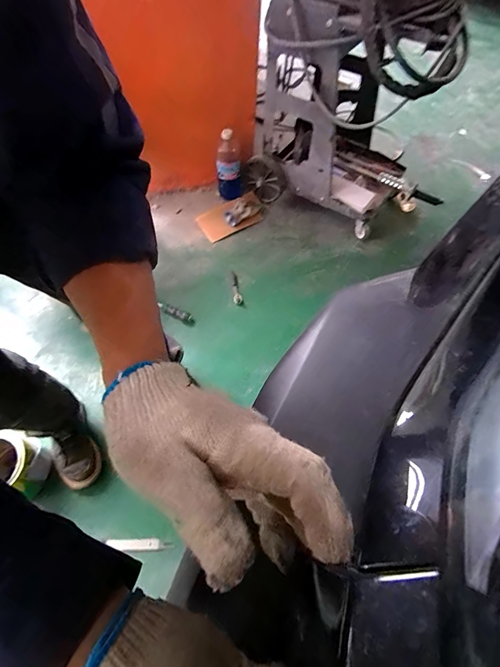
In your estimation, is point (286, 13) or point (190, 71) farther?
point (190, 71)

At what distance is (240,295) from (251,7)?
840 mm

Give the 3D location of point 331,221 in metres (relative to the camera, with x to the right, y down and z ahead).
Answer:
(0.360, -0.488, 1.462)

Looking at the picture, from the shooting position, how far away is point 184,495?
0.157 meters

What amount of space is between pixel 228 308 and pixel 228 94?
729 mm

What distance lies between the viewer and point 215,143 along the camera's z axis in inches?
51.28

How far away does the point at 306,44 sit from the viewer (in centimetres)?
95.9

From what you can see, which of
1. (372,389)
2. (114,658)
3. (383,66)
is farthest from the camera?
(383,66)

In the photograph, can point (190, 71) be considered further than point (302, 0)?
Yes

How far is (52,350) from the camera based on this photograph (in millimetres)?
1130

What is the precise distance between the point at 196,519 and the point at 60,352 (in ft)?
3.790

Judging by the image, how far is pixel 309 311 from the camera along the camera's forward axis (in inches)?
49.28

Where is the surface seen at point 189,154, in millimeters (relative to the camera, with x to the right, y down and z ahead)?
(-241, -713, 1333)

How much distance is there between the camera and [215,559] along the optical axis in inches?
6.15

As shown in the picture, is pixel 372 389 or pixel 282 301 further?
pixel 282 301

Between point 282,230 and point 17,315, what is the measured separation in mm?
1079

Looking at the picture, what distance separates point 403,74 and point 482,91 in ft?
5.834

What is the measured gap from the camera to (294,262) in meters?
1.372

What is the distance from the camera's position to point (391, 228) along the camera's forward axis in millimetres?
1461

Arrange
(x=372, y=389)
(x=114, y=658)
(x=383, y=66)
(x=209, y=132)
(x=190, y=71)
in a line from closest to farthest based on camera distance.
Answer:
(x=114, y=658), (x=372, y=389), (x=383, y=66), (x=190, y=71), (x=209, y=132)

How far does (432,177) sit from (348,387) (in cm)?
181.7

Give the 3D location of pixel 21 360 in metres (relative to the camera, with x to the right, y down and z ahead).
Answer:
(-0.452, 0.055, 0.652)

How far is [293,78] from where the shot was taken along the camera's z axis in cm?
109.0
